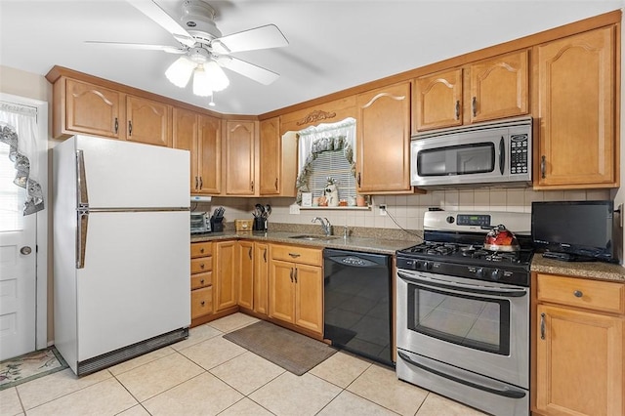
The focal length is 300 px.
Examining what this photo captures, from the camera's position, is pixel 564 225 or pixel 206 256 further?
pixel 206 256

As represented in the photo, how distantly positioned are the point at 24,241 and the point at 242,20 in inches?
101

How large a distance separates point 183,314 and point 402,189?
2.31 m

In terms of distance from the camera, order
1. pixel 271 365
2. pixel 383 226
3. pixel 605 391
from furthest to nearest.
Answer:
pixel 383 226 → pixel 271 365 → pixel 605 391

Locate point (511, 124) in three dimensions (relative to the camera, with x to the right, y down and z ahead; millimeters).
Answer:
(1373, -577, 2090)

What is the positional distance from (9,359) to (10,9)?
2.59 meters

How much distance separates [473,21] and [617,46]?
850mm

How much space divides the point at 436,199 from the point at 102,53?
2.93 meters

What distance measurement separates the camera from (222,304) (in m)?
3.33

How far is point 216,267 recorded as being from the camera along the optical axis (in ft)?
10.7

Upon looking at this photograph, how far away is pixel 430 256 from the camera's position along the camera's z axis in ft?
6.78

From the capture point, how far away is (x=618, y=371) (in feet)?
5.07

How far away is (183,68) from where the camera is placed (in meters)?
1.86

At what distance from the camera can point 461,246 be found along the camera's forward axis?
2.42 metres

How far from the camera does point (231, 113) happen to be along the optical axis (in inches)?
146

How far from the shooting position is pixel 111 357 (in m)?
2.38

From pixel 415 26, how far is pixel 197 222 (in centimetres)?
279

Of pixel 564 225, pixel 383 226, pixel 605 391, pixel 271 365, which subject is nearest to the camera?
pixel 605 391

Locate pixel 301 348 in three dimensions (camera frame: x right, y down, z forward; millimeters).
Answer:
(-99, 1241, 2680)

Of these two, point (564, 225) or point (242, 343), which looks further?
point (242, 343)

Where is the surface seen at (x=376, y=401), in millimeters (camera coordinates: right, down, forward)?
(416, 1260, 1967)

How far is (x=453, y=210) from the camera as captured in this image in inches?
104
